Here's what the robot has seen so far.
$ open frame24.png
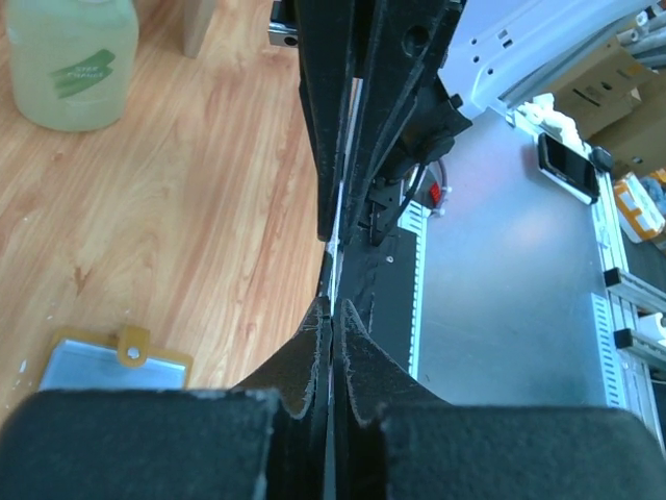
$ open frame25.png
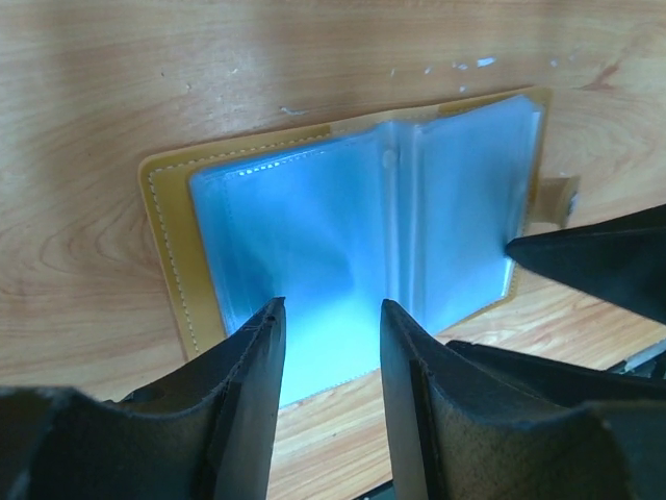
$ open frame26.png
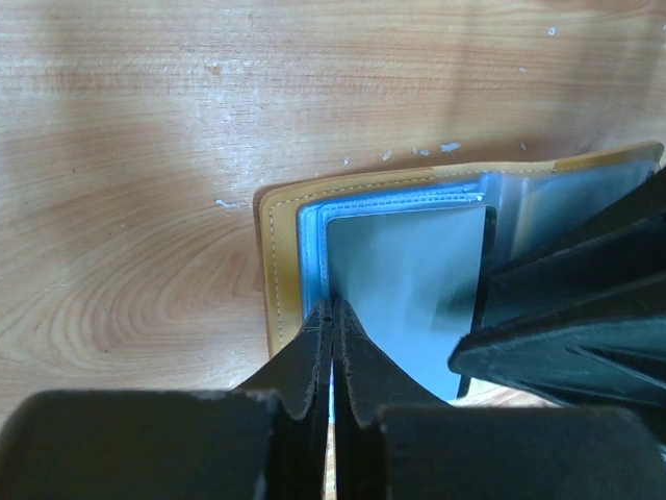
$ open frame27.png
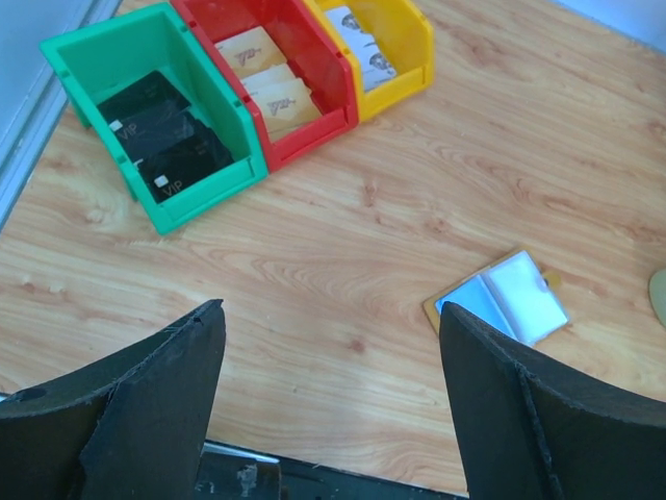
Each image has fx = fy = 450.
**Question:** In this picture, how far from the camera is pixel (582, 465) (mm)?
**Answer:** 63 mm

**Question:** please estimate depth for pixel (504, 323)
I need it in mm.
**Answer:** 499 mm

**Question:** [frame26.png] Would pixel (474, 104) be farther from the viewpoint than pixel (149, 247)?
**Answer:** Yes

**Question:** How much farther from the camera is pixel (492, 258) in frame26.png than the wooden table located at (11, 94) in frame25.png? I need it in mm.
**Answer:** 56 mm

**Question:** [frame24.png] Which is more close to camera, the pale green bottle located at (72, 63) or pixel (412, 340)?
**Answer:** The pale green bottle located at (72, 63)

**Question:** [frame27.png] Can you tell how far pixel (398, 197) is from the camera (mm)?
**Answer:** 517 mm

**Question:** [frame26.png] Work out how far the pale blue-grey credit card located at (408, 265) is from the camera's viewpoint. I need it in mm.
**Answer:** 151 mm

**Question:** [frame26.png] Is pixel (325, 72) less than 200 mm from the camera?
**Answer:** Yes

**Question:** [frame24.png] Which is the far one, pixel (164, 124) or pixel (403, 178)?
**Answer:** Pixel (403, 178)

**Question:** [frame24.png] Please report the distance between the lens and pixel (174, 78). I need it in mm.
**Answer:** 476 mm

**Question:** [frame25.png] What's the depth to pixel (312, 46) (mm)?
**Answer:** 133 mm

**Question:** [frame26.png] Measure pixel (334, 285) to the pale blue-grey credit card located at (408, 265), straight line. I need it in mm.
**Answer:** 26 mm

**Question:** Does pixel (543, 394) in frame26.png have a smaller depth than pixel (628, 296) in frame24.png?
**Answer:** Yes

